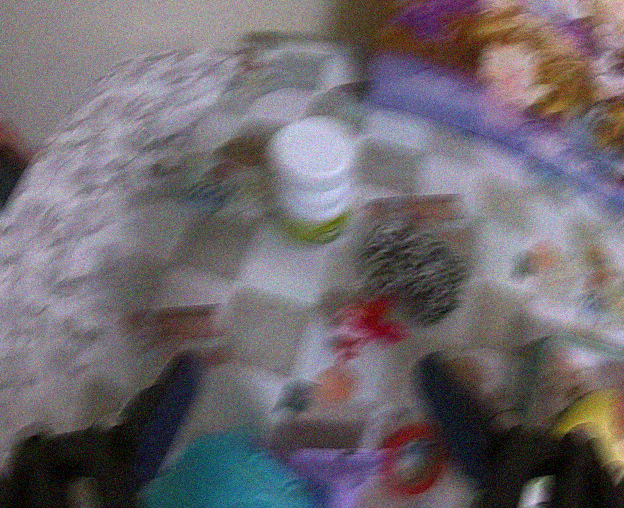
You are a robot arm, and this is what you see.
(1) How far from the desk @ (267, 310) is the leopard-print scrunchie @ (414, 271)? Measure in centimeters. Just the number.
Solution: 11.9
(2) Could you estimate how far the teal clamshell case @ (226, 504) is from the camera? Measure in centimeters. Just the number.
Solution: 11.5
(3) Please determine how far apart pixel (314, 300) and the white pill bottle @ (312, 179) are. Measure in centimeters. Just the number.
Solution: 11.0
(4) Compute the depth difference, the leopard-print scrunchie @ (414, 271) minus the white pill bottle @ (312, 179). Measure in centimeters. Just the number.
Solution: 4.5
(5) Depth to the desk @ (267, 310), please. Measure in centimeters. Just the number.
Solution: 24.5
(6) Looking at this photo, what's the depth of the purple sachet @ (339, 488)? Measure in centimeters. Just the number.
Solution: 15.9
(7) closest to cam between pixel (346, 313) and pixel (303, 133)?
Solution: pixel (303, 133)
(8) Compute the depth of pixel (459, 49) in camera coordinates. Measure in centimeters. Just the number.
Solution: 24.3
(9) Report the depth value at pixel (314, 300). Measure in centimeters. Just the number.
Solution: 24.8
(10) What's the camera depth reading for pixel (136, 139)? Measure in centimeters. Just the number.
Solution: 32.8
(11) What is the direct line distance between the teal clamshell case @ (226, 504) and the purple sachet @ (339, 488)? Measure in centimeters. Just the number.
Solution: 8.1
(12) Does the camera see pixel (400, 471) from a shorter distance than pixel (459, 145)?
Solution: Yes
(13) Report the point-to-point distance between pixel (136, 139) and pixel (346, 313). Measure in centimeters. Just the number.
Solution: 32.8
